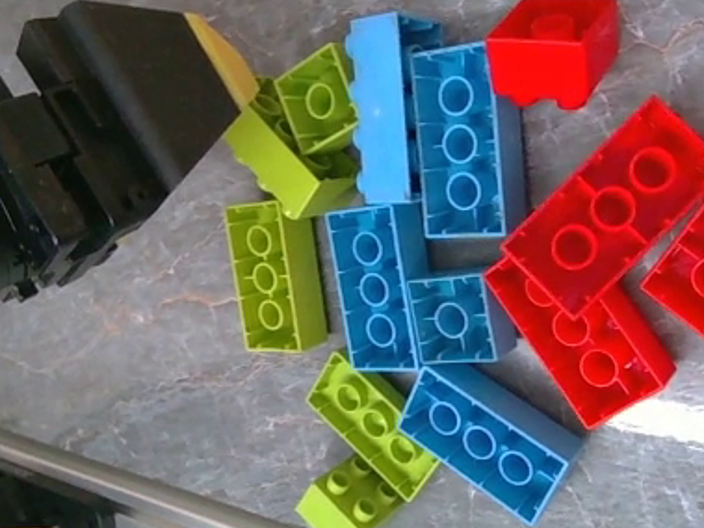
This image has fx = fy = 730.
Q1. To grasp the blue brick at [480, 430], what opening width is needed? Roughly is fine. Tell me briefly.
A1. Roughly 4 centimeters.

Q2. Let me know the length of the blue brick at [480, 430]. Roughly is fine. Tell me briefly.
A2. It measures roughly 6 centimeters.

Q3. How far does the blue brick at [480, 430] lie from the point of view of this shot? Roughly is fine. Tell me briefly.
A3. Close to 27 centimeters.

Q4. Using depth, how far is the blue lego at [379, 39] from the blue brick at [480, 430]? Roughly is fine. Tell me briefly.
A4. Straight line: 14 centimeters.

